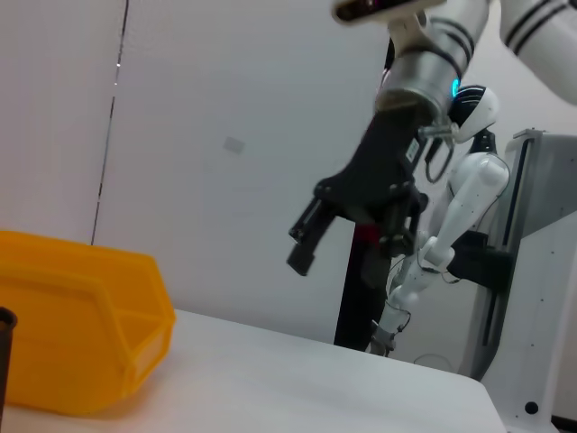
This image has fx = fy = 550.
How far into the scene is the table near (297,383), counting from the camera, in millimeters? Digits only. 605
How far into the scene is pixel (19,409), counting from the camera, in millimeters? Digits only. 446
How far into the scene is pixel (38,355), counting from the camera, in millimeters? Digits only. 437
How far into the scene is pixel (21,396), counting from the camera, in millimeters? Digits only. 442
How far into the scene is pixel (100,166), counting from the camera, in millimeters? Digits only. 848
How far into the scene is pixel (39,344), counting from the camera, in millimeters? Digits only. 436
